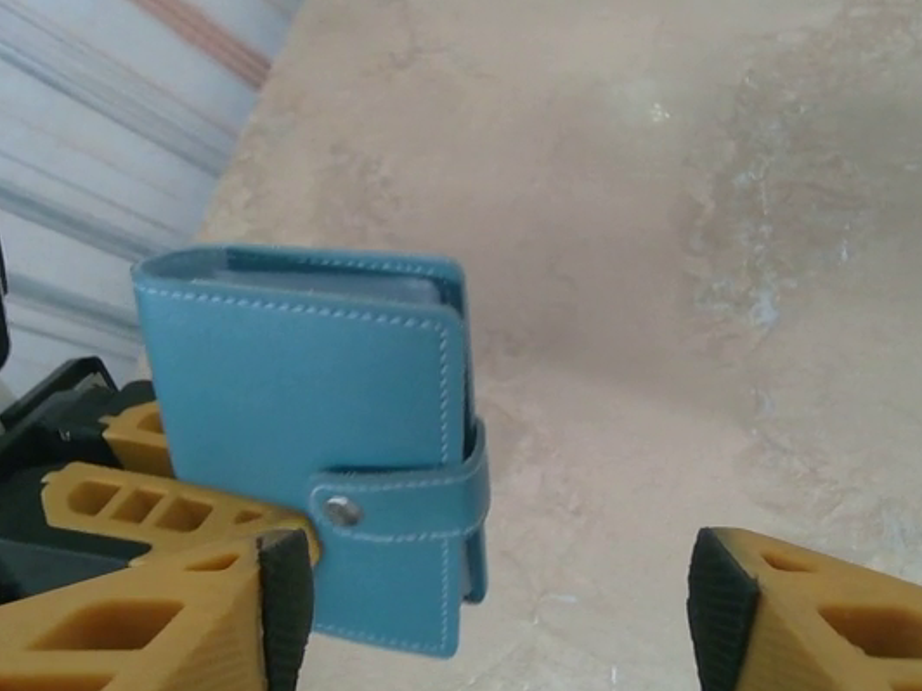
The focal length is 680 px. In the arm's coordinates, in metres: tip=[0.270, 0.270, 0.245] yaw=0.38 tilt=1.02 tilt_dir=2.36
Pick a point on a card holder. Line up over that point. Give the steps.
Card holder: at (312, 369)
Going straight down, the gripper lands at: (825, 604)
Error right in the picture ≈ -0.054 m
Error up in the picture ≈ 0.041 m
Picture right, in the arm's axes = (cos(yaw), sin(yaw)) = (cos(0.38), sin(0.38)) = (0.929, 0.371)
Picture up, in the arm's axes = (-sin(yaw), cos(yaw)) = (-0.371, 0.929)
Move = error right × picture right + error up × picture up = -0.054 × (0.929, 0.371) + 0.041 × (-0.371, 0.929) = (-0.065, 0.018) m
New position = tip + move = (0.270, 0.270) + (-0.065, 0.018) = (0.205, 0.288) m
Length of the move = √((-0.065)² + 0.018²) = 0.067 m
Already lined up (within 0.02 m)? 0.067 ≥ 0.02, so no
